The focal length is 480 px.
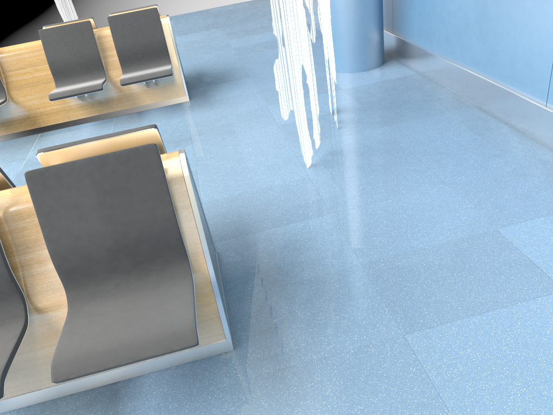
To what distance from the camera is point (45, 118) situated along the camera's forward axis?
188 inches

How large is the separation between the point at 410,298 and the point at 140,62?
3745 millimetres

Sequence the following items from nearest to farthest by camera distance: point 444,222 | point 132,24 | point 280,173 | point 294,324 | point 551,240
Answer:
point 294,324
point 551,240
point 444,222
point 280,173
point 132,24

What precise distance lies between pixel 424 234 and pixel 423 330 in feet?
2.22

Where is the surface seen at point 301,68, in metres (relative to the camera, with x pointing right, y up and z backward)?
(0.16, 0.88, -3.04)

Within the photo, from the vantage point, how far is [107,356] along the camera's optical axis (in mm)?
1599

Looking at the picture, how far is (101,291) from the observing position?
1.89 meters

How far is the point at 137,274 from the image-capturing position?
6.24 ft

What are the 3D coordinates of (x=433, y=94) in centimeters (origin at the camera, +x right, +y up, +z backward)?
(135, 97, -412)

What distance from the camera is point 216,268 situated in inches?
93.9

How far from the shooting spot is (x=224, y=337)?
2.05 meters

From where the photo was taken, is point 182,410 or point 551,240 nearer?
point 182,410

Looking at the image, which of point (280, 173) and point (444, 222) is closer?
point (444, 222)

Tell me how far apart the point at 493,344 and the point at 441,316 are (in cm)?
23

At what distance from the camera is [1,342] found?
1.75 metres

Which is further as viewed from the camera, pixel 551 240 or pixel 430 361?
pixel 551 240

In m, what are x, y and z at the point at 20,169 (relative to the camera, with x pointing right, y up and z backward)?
(-2.18, 0.32, -4.08)

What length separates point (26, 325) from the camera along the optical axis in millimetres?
1845

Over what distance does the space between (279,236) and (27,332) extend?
1329 millimetres

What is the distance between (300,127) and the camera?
3148mm

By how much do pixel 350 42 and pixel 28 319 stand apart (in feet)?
12.9

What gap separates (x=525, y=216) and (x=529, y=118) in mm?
1002

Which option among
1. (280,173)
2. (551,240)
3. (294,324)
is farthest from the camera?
(280,173)
